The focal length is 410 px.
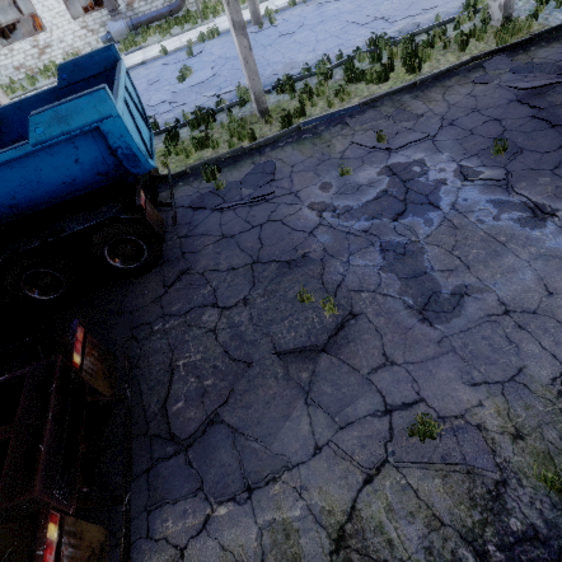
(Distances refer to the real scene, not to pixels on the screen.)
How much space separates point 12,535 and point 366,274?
198 inches

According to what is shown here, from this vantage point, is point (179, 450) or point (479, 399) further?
point (179, 450)

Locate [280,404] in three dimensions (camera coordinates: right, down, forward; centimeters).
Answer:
(-3, 150, 514)

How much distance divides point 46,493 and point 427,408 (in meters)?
3.82

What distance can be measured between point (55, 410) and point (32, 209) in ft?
14.0

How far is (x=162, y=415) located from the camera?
5399 millimetres

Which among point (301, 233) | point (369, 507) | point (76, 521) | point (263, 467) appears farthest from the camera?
point (301, 233)

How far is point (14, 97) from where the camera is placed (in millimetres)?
19938

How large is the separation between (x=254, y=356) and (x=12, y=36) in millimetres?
35374

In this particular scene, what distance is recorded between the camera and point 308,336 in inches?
221

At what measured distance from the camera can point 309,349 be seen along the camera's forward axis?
5591mm

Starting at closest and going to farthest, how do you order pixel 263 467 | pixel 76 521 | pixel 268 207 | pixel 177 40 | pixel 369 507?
pixel 76 521, pixel 369 507, pixel 263 467, pixel 268 207, pixel 177 40

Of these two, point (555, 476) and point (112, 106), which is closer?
point (555, 476)

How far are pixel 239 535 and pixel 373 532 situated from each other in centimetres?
132

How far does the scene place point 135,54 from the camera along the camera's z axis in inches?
781

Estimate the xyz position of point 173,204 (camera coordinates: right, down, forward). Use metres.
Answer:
(-2.03, -1.46, 7.42)

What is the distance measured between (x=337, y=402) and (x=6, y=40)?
40.4 m

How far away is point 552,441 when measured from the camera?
4.27 meters

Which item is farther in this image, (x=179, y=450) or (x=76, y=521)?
(x=179, y=450)

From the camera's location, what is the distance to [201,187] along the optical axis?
9119 millimetres

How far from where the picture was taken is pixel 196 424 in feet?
16.8

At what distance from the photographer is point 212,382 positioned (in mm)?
5562

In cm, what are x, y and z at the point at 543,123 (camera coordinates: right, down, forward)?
(483, -293, 764)
